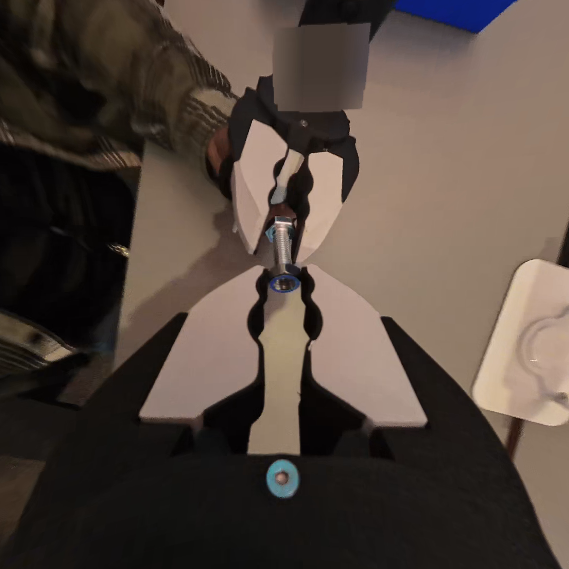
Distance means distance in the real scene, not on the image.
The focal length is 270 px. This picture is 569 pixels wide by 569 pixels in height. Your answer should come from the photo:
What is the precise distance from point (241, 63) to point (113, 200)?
0.26m

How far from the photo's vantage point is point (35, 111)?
11.16 inches

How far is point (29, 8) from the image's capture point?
256mm

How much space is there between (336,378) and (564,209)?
0.51 meters

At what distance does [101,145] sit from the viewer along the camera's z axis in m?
0.35

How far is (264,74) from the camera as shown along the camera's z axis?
34.1cm

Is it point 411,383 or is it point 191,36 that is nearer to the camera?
point 411,383

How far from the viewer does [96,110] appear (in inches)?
16.74

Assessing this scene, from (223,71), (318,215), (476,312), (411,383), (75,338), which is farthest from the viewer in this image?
(75,338)

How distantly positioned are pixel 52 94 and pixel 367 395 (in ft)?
1.65

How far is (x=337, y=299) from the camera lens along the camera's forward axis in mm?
103

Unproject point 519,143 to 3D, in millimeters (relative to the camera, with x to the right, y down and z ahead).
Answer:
(318, -189, 372)

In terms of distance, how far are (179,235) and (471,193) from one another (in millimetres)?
394

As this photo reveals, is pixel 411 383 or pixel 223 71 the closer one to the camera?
pixel 411 383

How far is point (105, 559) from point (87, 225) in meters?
0.41

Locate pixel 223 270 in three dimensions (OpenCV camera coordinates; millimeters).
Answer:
(-79, -17, 357)

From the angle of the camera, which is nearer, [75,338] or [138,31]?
[138,31]

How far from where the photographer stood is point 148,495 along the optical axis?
0.05 metres

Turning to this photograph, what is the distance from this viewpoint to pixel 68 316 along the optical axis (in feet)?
1.31

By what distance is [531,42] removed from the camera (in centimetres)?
36.2

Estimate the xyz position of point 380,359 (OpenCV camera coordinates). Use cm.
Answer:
(2.8, 2.2, 7.8)

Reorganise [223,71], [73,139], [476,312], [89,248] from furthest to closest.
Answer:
[476,312], [89,248], [223,71], [73,139]

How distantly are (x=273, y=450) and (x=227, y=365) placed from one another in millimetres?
375
